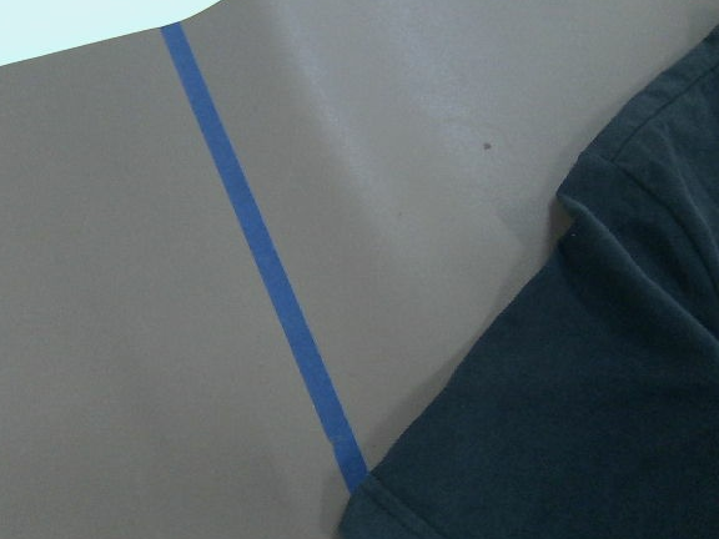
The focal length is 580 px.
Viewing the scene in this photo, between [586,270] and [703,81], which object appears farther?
[703,81]

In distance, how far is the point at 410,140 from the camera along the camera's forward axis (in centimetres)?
28.0

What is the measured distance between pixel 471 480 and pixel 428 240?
0.10 meters

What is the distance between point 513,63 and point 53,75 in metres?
0.23

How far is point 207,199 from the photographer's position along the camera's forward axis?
25.6 cm

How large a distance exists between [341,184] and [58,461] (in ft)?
0.53

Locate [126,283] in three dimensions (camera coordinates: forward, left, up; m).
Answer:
(0.238, 0.096, -0.006)

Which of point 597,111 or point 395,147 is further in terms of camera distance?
point 597,111

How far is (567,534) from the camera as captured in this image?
230 mm

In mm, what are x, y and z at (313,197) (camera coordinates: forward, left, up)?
(263, 21, 33)

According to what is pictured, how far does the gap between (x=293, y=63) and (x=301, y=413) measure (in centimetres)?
16.8

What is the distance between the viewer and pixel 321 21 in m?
0.29

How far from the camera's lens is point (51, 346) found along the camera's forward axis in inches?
8.91

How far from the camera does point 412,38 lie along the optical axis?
0.987ft

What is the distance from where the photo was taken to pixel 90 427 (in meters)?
0.22

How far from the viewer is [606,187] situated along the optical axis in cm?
28.1

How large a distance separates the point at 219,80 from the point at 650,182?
215mm

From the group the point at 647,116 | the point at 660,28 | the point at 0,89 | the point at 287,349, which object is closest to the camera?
the point at 287,349

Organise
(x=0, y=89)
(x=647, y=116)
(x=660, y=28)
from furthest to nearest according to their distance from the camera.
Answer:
(x=660, y=28) → (x=647, y=116) → (x=0, y=89)

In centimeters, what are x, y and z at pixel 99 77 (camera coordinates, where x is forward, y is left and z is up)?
(26.7, 12.1, 8.9)

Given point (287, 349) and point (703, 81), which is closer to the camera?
point (287, 349)

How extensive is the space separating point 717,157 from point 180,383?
28.6cm

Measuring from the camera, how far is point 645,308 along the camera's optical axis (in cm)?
26.4
